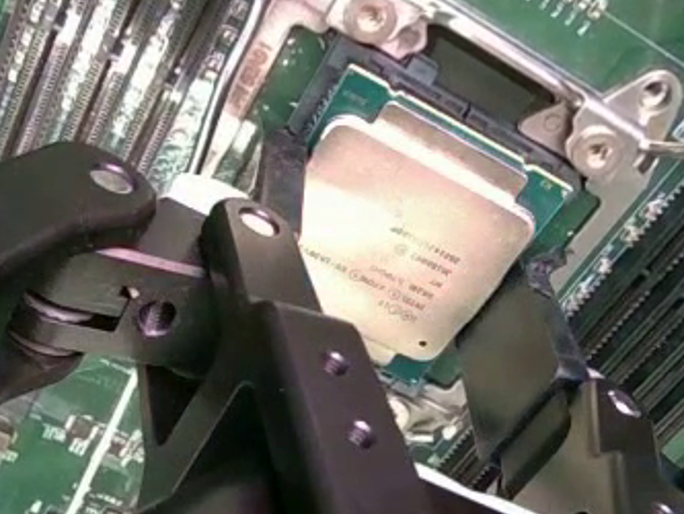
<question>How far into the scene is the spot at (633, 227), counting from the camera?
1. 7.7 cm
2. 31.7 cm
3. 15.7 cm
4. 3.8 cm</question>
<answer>3. 15.7 cm</answer>
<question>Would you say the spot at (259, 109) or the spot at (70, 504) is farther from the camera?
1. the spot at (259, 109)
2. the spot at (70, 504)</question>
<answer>2. the spot at (70, 504)</answer>
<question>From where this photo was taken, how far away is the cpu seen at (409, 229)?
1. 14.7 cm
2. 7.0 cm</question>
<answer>1. 14.7 cm</answer>
